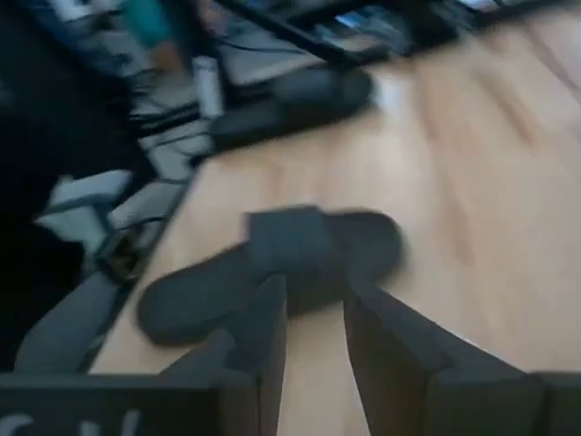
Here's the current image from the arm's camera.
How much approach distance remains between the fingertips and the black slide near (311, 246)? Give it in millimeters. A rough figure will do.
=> 175 millimetres
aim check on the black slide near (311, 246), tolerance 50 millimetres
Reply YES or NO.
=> NO
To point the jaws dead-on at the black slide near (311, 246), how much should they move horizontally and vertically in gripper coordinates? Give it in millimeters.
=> right: 11 millimetres and down: 67 millimetres
